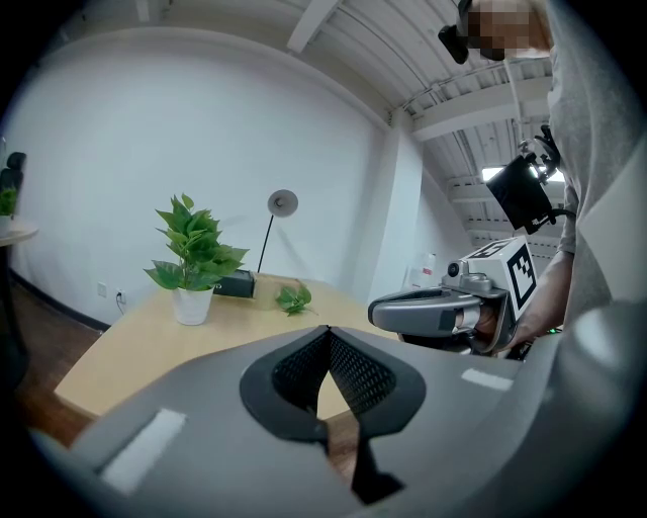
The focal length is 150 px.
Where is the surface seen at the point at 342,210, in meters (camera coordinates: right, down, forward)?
(0.148, -0.418, 1.376)

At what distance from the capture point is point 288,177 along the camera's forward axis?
1076 mm

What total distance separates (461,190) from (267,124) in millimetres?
3910

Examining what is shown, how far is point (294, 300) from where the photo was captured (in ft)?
1.814

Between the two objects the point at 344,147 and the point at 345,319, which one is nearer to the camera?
the point at 345,319

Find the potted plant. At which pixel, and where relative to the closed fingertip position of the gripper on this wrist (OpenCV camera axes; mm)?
(191, 260), offset (-318, -43, 175)

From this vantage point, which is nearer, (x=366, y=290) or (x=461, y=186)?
(x=366, y=290)

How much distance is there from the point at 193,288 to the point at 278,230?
2.883 feet

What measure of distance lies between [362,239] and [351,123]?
123.3 centimetres

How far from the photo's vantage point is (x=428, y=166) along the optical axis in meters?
2.077

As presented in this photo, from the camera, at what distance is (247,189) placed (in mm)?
940

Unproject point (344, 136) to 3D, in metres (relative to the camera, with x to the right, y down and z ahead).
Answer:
(0.175, -1.174, 1.264)

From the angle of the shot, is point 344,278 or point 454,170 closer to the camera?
point 344,278

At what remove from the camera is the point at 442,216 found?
2628 mm

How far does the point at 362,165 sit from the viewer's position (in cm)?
142.7

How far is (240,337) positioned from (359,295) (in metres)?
1.254

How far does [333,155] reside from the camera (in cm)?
123.7

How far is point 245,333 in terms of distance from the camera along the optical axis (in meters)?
0.341
